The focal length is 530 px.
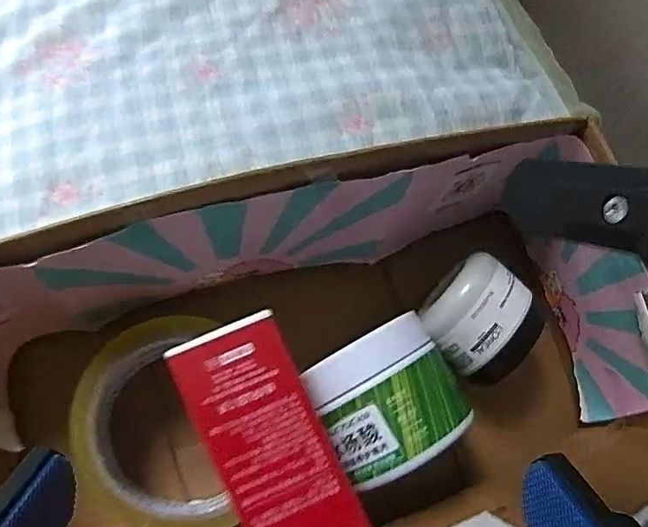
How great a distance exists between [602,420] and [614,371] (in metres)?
0.037

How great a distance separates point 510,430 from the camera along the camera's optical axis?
27.3 cm

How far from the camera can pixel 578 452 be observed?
0.810ft

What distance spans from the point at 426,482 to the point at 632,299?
0.140 meters

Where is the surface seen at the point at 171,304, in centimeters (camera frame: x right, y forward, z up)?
(-7.8, 26.5, -2.0)

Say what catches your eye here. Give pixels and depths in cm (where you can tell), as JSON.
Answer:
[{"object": "tilted white-and-black cream jar", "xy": [482, 320], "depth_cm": 23.3}, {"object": "green-labelled white jar", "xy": [386, 407], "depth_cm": 21.3}, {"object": "red carton", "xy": [275, 449]}, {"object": "open cardboard box", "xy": [471, 156]}, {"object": "yellow tape roll", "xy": [114, 417], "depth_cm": 25.2}]

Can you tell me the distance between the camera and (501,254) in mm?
309

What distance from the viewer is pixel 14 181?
29.1 cm

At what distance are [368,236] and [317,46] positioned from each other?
154mm

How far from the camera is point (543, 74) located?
36.8 cm

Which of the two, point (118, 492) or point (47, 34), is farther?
point (47, 34)

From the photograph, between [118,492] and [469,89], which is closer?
[118,492]

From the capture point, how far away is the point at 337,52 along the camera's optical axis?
34.1 cm

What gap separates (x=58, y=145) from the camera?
0.305 meters

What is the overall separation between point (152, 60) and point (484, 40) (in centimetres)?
23.9

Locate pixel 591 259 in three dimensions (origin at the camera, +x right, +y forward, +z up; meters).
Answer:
(0.137, 0.249, 0.004)

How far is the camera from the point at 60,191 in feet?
0.969

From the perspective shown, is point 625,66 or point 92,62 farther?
point 625,66
